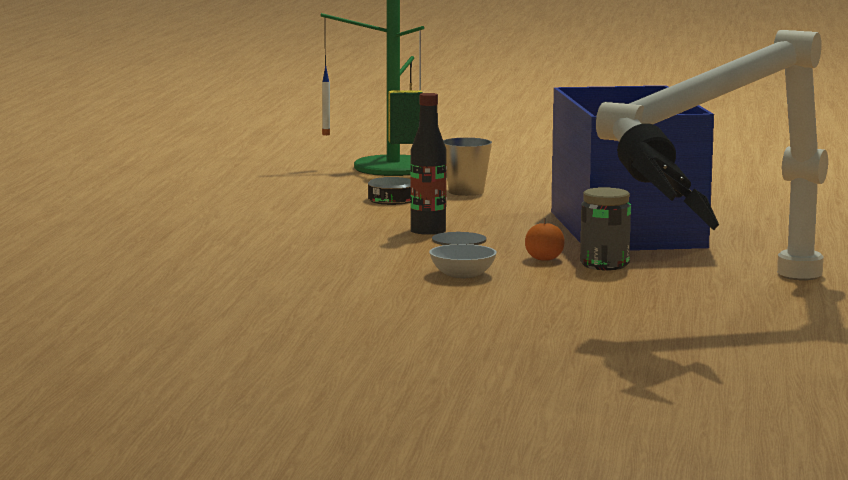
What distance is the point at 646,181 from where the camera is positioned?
2.792m

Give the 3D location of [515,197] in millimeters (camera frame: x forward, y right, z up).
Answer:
(3675, 165, 77)

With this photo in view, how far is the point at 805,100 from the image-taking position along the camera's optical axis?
300.5cm

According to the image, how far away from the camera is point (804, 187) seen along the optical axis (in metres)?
3.071

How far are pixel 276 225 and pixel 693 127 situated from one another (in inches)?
28.55

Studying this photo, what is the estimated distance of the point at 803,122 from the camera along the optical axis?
302.4 cm

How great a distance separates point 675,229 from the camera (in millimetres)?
3281

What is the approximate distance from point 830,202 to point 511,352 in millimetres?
1140

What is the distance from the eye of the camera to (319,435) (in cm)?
237.1

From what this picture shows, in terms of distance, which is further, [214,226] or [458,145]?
[458,145]

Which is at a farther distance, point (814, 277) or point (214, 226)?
point (214, 226)

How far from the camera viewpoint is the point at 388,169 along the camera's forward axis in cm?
385.8

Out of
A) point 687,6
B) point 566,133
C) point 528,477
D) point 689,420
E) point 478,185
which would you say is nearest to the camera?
point 528,477

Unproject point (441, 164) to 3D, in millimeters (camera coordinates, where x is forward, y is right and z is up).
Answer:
(3365, 29, 125)

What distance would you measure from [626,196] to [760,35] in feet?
9.443

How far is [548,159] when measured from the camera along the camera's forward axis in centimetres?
402.9

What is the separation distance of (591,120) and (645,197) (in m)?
0.156
